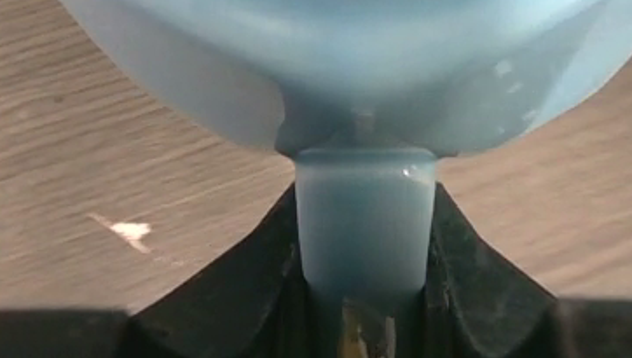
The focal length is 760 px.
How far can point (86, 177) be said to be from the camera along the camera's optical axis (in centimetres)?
26.4

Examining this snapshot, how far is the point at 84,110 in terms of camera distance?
259 millimetres

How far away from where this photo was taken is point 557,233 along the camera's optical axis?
0.973ft

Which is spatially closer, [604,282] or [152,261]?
[152,261]

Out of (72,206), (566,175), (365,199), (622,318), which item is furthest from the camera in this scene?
(566,175)

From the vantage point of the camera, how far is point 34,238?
10.45 inches

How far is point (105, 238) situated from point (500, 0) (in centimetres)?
22.6

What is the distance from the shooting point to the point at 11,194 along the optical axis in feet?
0.858

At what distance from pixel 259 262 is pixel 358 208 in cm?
1.5

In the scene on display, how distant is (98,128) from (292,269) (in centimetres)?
18.1

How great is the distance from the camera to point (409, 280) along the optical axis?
0.321ft

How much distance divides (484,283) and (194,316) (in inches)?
1.31

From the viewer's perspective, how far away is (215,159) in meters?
0.269

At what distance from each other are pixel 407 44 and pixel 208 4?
0.018 meters

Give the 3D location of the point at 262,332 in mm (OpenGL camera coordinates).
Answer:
(-5, -14, -72)

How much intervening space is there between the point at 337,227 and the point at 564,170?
0.219 m

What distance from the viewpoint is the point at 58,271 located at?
0.269m

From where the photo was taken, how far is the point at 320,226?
0.094m

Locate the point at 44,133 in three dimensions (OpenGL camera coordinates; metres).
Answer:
(-0.090, 0.016, -0.259)

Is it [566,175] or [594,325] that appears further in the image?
[566,175]

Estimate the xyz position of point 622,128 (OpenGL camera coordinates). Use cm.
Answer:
(12.3, 2.0, -29.2)

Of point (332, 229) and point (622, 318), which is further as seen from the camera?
point (332, 229)

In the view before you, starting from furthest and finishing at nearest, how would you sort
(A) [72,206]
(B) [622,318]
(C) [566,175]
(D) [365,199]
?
(C) [566,175] → (A) [72,206] → (D) [365,199] → (B) [622,318]
